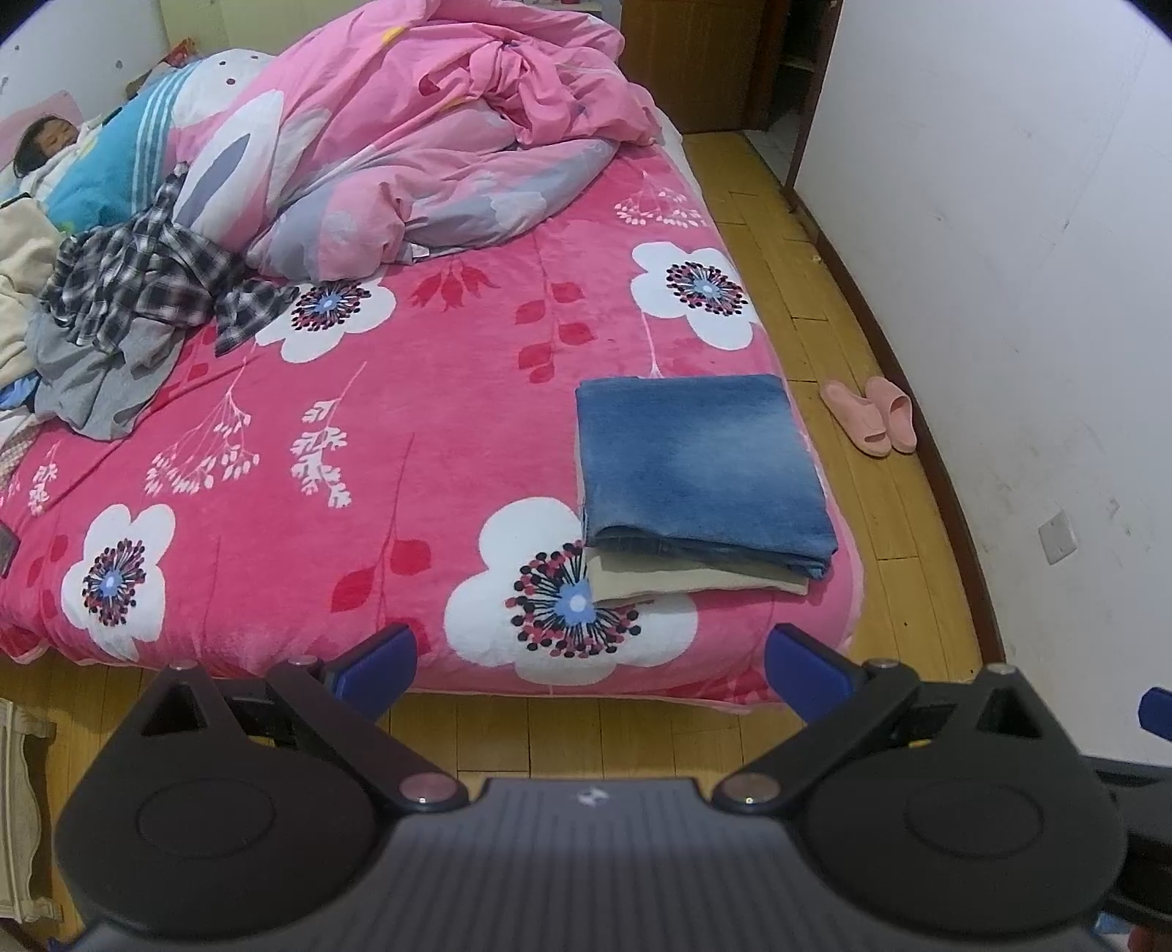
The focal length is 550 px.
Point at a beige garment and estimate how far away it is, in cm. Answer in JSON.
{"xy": [620, 576], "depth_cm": 50.3}
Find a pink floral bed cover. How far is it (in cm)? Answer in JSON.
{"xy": [372, 464], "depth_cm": 61.8}
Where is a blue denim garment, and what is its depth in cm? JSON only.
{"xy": [697, 467], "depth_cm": 50.4}
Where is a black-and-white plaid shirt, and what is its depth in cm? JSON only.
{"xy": [148, 266], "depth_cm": 63.5}
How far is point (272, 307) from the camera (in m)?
0.778
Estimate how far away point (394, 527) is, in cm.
57.2
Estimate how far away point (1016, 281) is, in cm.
82.5
